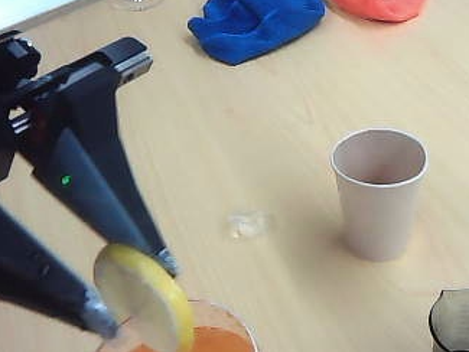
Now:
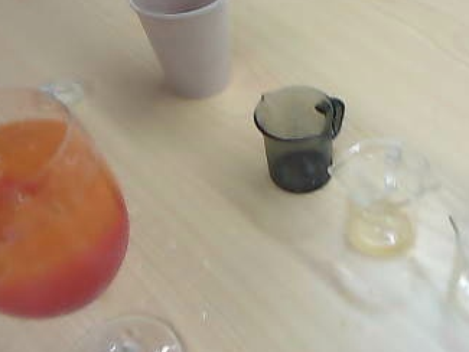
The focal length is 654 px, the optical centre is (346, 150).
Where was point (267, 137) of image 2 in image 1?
[439, 346]
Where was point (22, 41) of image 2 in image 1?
[222, 159]
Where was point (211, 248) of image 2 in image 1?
out of view
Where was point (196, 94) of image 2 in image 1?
[371, 256]
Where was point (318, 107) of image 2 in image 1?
out of view
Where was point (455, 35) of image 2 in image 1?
out of view
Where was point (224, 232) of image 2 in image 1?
out of view
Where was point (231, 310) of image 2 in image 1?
out of view
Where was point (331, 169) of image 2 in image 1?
out of view
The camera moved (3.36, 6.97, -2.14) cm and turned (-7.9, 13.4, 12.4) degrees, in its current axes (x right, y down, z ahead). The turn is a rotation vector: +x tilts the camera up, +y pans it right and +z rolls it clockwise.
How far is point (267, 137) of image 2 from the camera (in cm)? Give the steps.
Match in image 1: (439, 346)
Lens distortion: small
Without the rotation = (439, 346) rotated by (7.9, -13.4, -12.4) degrees = (315, 243)
Disparity in y = 243 - 137 = 106 px
Pixels from centre = 243 - 150 = 93 px
Depth = (focal length * move down - pixels from centre * move ahead) / disparity = (654 * 6.97 - 93 * (-2.14)) / 106 = (4558.38 - (-199.02)) / 106 = 4757.4 / 106 = 44.9 cm
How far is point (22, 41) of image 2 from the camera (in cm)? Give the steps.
Match in image 1: (222, 159)
Lens distortion: small
Without the rotation = (222, 159) rotated by (7.9, -13.4, -12.4) degrees = (48, 112)
Disparity in y = 112 - 41 = 71 px
Pixels from centre = 112 - 150 = -38 px
Depth = (focal length * move down - pixels from centre * move ahead) / disparity = (654 * 6.97 - (-38) * (-2.14)) / 71 = (4558.38 - 81.32) / 71 = 4477.06 / 71 = 63.1 cm
